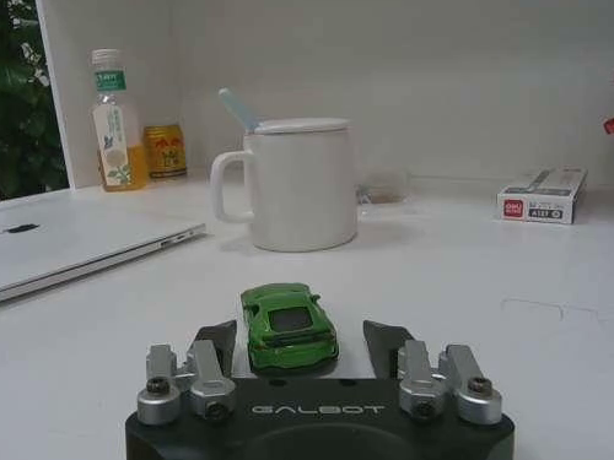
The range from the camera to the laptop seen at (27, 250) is 0.363 m.
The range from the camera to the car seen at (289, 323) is 0.210 m.
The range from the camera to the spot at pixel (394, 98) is 0.643 m.
